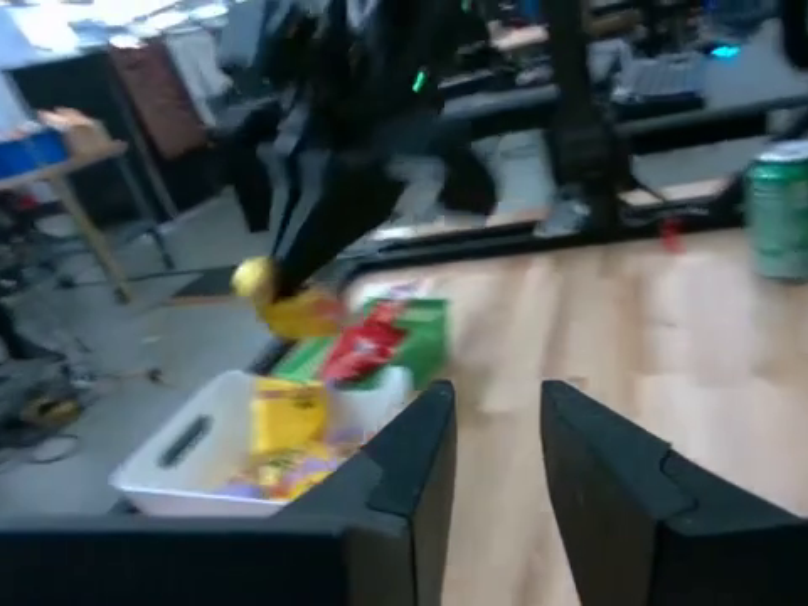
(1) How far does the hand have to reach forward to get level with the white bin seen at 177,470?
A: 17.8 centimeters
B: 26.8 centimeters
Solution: B
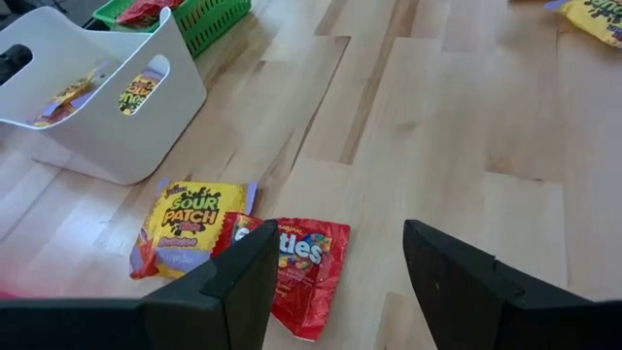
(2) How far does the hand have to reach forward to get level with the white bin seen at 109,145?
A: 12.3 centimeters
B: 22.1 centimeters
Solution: A
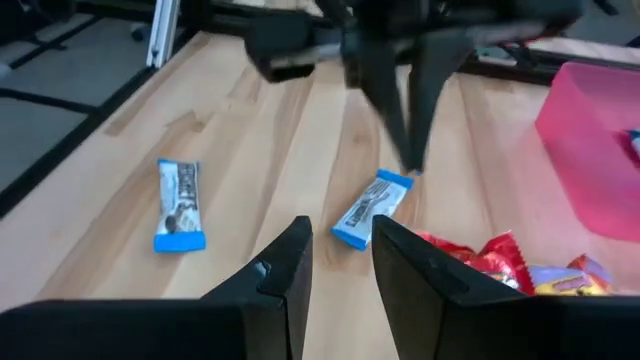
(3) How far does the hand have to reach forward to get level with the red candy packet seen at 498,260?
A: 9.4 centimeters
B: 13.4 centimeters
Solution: A
